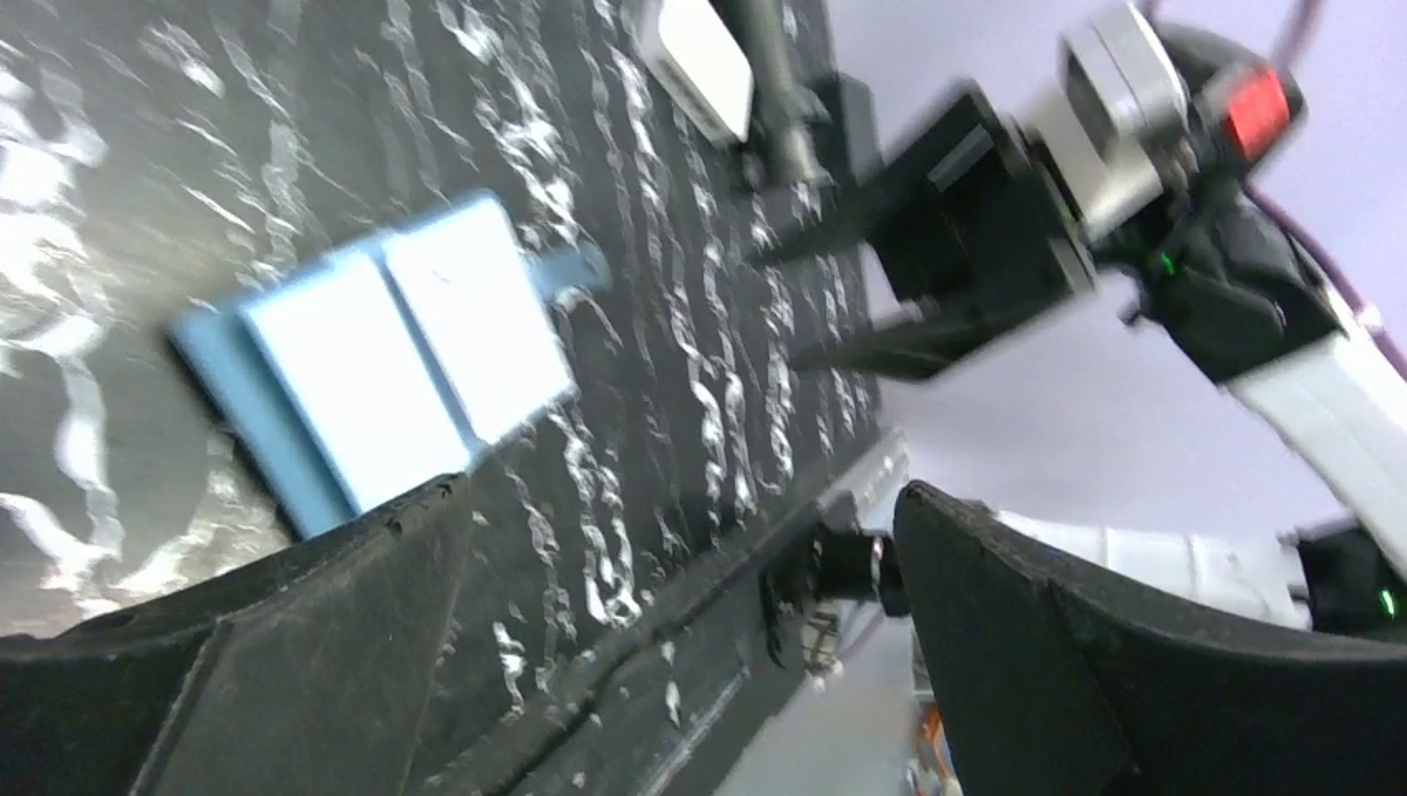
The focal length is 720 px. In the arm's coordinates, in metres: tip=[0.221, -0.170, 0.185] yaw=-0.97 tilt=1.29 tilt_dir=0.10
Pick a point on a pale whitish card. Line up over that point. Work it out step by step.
Pale whitish card: pixel (457, 264)
Spot straight below the gripper: (235, 489)
Offset right in the picture ≈ 0.069 m
Offset up in the picture ≈ 0.094 m
Picture right, in the arm's axes = (cos(yaw), sin(yaw)) = (cos(-0.97), sin(-0.97)) = (0.565, -0.825)
Picture up, in the arm's axes = (-sin(yaw), cos(yaw)) = (0.825, 0.565)
Move = offset right × picture right + offset up × picture up = 0.069 × (0.565, -0.825) + 0.094 × (0.825, 0.565) = (0.117, -0.004) m
Goal = tip + move = (0.221, -0.170) + (0.117, -0.004) = (0.338, -0.174) m
Distance to move = √(0.117² + (-0.004)²) = 0.117 m
Already lined up (within 0.02 m)? 0.117 ≥ 0.02, so no
